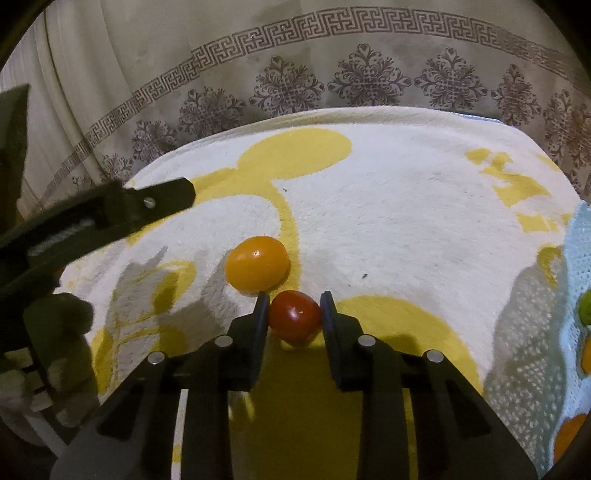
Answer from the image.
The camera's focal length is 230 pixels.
- Which of the two, the small red tomato @ [294, 316] or the yellow-orange tomato @ [257, 262], is further from the camera?
[A] the small red tomato
[B] the yellow-orange tomato
- B
- does the spot at [228, 291] exceed 0.1 metres in distance from the camera
[A] Yes
[B] No
- A
- Is it the case that the spot at [405, 94] is closer to the camera than the spot at [113, 278]?
[A] No
[B] Yes
- A
- How far away does the spot at [137, 106] sit from the point where this was shot?
[A] 1.358 metres
[B] 0.371 metres
[C] 0.710 metres
- B
